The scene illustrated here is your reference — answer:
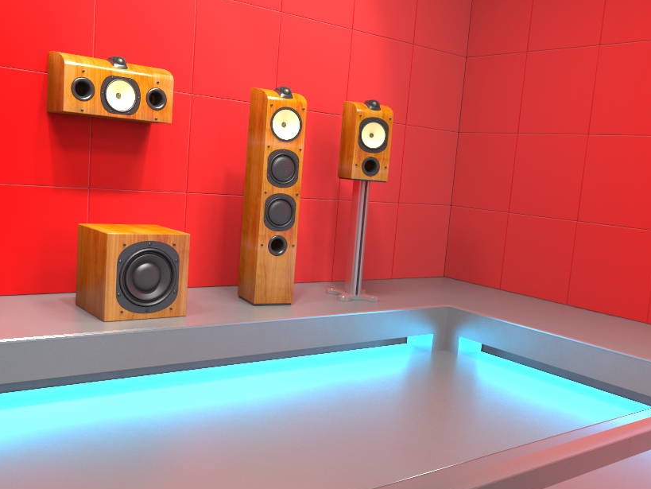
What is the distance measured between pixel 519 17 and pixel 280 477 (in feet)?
11.2

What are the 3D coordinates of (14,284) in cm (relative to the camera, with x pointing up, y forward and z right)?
(-18, 321, -140)

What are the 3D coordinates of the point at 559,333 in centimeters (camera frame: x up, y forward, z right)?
(-42, 332, 112)

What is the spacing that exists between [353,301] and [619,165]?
1.66 meters

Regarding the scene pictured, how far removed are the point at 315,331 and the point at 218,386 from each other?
561mm

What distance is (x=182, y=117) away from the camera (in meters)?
3.60

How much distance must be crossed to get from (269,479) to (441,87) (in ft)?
10.6

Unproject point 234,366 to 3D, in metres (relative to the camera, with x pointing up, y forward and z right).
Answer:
(-0.56, 3.23, -0.42)

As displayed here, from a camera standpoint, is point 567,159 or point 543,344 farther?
point 567,159

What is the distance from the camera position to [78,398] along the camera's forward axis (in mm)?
2665

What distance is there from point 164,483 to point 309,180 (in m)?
2.38

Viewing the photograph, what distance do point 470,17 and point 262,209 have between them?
2.32 m

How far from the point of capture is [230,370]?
3.18 meters

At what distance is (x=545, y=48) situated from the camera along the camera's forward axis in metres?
4.27

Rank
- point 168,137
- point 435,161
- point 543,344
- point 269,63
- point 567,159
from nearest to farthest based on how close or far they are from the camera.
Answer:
point 543,344 < point 168,137 < point 269,63 < point 567,159 < point 435,161

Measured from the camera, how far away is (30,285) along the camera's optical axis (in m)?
3.26

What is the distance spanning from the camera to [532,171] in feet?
14.3

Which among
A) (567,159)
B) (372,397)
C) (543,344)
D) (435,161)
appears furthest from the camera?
(435,161)

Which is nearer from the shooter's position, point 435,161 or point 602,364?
point 602,364

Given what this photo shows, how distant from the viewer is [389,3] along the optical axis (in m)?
4.31

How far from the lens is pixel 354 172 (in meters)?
3.65

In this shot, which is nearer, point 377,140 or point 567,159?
point 377,140

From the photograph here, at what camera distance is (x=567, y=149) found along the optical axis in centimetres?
415
